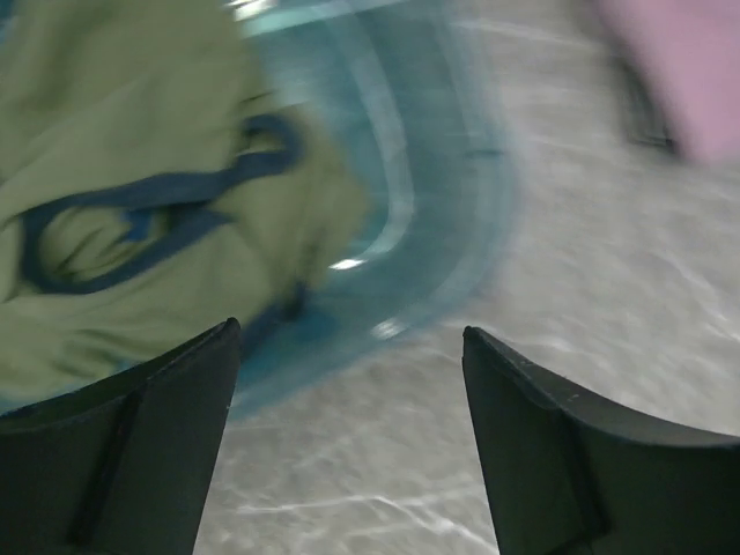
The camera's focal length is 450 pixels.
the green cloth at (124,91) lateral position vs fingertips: 132 millimetres to the left
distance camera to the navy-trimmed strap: 254 millimetres
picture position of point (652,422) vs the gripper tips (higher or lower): lower
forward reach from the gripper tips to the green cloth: 156 millimetres
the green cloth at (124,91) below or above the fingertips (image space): above
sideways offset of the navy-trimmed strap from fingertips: 110 millimetres to the left
